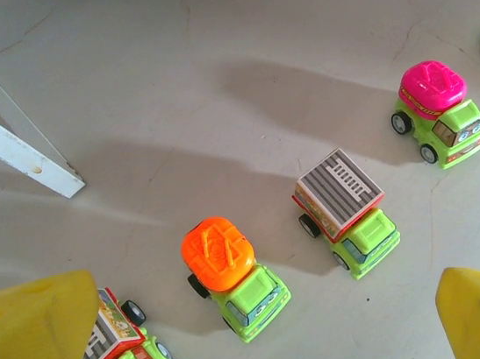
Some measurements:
Ignoring sideways offset, the orange-top truck at (x=234, y=276) is ahead of the fingertips along the gripper's pointing direction by thirty-four millimetres.
Projected onto the approach axis, the distance from the fingertips to the grey-top truck at (x=343, y=210) comes to fifty-one millimetres.
The left-right offset of the pink-top truck at (x=440, y=110) with respect to the end effector is eighty-six millimetres right.
For the fingers to line up with the grey-top truck at (x=343, y=210), the hand should shift thirty-three millimetres right.
For the arm to point straight at the pink-top truck at (x=440, y=110), its up/down shift in the gripper's own frame is twenty millimetres up.
